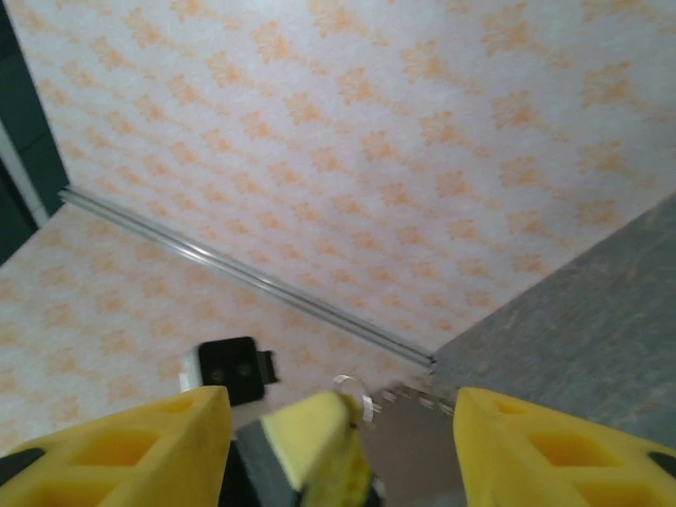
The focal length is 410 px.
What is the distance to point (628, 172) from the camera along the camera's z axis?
505mm

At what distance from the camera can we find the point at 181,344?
34.38 inches

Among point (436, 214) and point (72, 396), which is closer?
point (436, 214)

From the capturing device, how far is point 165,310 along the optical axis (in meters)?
0.900

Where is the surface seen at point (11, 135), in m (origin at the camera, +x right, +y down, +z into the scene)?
(-1.910, -0.659, 2.359)

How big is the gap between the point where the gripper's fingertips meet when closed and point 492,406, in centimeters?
3.2

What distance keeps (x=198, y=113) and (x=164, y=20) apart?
0.142 metres

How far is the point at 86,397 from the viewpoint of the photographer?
77.3cm

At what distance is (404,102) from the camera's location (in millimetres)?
536

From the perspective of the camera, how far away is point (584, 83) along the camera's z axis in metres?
0.447

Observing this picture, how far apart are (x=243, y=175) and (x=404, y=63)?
14.39 inches

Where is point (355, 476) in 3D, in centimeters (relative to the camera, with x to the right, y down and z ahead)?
(0.6, 10.4, 18.8)

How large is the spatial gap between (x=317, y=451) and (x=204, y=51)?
0.568 m

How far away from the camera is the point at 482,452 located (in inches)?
3.01

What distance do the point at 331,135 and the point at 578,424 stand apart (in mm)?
582

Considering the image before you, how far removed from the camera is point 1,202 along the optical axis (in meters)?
2.580

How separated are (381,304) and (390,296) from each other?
4.5cm

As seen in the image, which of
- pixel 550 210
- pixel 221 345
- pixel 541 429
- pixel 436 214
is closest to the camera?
pixel 541 429

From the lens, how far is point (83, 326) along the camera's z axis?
2.734ft

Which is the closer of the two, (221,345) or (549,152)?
(221,345)

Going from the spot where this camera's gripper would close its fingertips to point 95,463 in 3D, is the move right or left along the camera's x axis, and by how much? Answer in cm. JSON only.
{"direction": "left", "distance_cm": 4.2}

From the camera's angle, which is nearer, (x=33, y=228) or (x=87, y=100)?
(x=87, y=100)

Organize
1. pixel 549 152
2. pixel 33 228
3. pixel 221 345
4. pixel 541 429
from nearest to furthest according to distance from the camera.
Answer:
1. pixel 541 429
2. pixel 221 345
3. pixel 549 152
4. pixel 33 228

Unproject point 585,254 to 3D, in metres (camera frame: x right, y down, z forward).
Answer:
(0.360, 0.006, 0.606)

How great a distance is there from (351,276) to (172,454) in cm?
81.8

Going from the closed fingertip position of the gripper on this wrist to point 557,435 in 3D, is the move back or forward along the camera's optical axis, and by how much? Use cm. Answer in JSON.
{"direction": "back", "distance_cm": 2.3}

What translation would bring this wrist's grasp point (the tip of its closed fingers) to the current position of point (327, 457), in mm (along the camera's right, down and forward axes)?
(-6, 52, 78)
